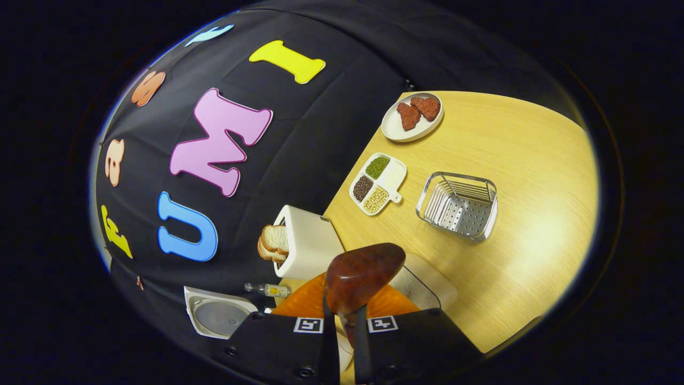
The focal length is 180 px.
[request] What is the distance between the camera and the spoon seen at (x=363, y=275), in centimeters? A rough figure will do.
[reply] 7 centimeters
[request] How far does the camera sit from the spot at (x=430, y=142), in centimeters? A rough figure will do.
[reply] 35 centimeters
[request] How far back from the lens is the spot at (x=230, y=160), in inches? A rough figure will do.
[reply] 20 inches
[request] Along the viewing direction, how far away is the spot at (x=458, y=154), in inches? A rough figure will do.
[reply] 11 inches
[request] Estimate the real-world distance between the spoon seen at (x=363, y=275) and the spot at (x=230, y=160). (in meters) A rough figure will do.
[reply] 0.62 meters
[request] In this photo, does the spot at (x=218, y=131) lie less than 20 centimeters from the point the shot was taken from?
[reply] no
